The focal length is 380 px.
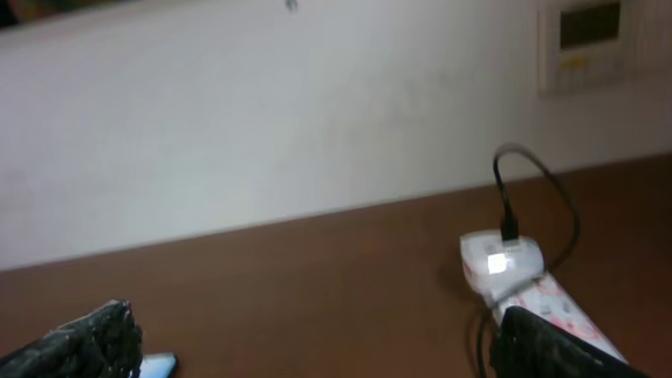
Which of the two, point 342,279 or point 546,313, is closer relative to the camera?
point 546,313

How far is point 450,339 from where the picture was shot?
357mm

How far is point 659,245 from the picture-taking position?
1.397 ft

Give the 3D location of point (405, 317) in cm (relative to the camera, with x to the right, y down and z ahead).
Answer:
(7.1, 13.2, 39.3)

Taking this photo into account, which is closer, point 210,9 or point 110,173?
point 210,9

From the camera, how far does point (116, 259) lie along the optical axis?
64.1 cm

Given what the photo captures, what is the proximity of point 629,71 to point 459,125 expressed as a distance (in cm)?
24.8

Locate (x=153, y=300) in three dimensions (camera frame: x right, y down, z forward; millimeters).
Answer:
(-248, 151, 506)

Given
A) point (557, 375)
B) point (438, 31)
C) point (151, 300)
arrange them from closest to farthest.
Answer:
point (557, 375) < point (151, 300) < point (438, 31)

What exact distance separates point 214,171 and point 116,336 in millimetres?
561

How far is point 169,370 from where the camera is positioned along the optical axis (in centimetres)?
37.3

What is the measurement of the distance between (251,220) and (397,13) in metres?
0.402

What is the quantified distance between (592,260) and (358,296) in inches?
10.13

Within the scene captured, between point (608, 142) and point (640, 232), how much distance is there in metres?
0.219

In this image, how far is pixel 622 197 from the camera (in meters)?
0.528

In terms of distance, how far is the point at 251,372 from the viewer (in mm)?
363

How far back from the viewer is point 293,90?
22.58 inches

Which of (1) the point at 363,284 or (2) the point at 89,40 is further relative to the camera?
(2) the point at 89,40

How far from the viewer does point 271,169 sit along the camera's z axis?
2.041ft

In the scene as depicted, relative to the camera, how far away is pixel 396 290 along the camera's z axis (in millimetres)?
435

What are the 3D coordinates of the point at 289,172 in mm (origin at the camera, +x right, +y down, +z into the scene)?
(-77, -27, 624)

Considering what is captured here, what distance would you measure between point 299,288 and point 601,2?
55.5 cm

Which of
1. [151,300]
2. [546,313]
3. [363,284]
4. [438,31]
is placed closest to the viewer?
[546,313]
